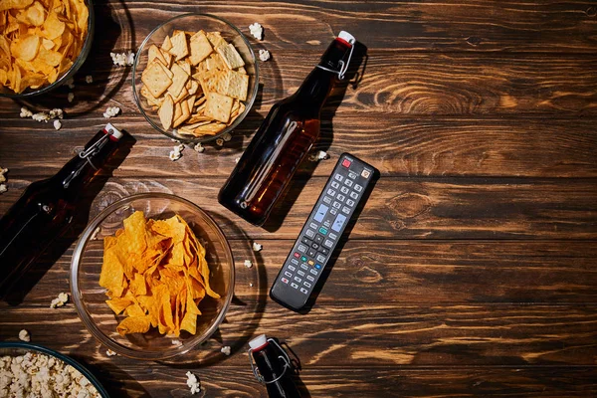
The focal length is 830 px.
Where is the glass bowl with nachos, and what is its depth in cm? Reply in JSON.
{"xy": [152, 277], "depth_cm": 102.4}
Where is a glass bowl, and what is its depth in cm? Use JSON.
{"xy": [97, 295], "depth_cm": 107.7}
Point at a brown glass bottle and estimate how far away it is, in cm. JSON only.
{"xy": [284, 139], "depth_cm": 105.3}
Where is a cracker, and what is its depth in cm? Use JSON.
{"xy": [156, 79], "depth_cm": 104.2}
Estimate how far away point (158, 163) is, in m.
1.10
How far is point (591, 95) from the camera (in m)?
1.12
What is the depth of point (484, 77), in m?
1.12
